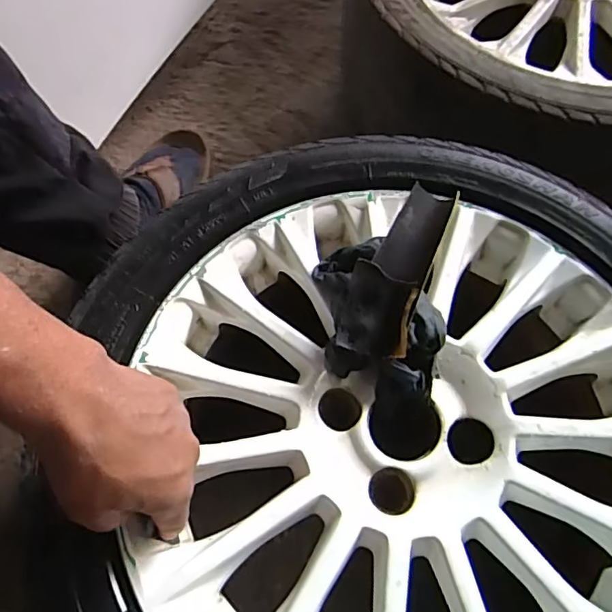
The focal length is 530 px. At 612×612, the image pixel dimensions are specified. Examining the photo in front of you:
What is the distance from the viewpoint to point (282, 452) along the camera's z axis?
38.8cm

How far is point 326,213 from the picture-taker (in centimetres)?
49.8

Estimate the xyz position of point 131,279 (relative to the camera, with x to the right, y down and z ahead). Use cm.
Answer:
(-14.6, -2.2, 44.3)

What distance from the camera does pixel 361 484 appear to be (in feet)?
1.28

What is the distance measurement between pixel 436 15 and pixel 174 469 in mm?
572

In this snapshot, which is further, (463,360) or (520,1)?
(520,1)

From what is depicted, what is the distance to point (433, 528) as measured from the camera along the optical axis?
370 mm

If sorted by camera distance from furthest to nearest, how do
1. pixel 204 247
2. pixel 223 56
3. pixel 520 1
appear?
pixel 223 56
pixel 520 1
pixel 204 247

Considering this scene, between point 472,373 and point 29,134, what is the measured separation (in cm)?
41.8

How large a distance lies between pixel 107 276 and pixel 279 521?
24.1 cm

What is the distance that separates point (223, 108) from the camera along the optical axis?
31.76 inches

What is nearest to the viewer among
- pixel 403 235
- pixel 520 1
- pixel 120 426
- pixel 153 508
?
pixel 120 426

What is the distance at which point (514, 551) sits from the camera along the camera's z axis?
0.37 meters

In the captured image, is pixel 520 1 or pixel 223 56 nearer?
pixel 520 1

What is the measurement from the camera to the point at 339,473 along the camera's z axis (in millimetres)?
389

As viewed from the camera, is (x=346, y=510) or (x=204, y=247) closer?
(x=346, y=510)

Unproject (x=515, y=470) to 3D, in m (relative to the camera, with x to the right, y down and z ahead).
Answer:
(0.152, 0.120, 0.387)

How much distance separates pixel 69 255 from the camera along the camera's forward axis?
522mm

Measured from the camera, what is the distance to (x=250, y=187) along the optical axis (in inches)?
19.38

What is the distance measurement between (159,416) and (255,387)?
109mm

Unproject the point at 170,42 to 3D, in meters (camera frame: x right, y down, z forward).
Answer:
(-0.187, -0.362, 0.731)

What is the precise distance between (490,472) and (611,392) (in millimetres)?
147

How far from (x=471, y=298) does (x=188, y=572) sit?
337 mm
